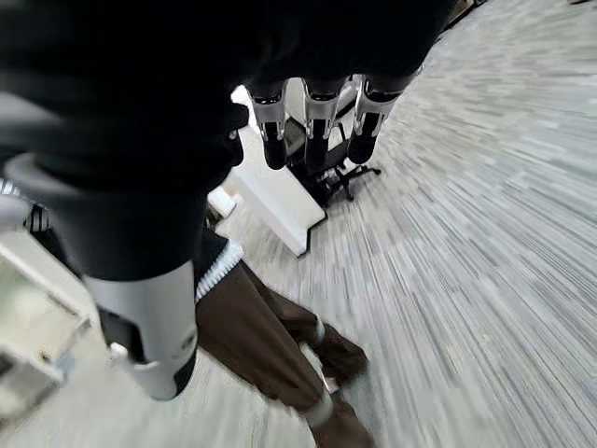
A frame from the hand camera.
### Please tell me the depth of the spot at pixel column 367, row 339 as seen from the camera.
106.4 centimeters

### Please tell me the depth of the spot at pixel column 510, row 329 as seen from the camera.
78.8 centimeters

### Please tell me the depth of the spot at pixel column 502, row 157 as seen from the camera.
132.2 centimeters

